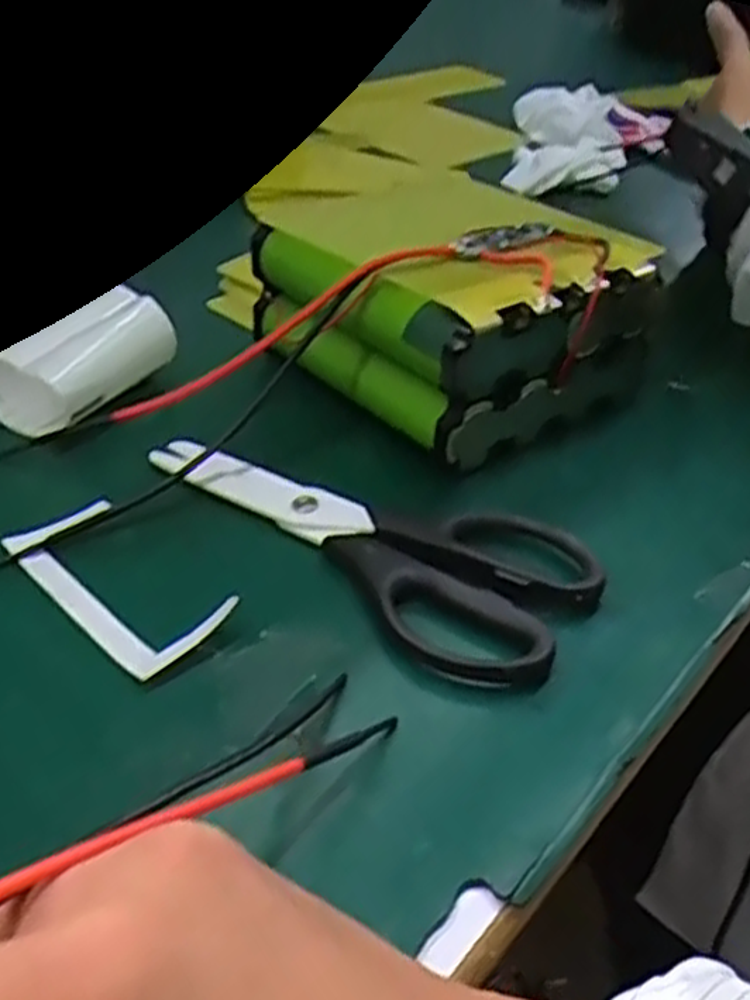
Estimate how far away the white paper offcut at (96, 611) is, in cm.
34.0
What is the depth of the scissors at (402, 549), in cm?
37.9
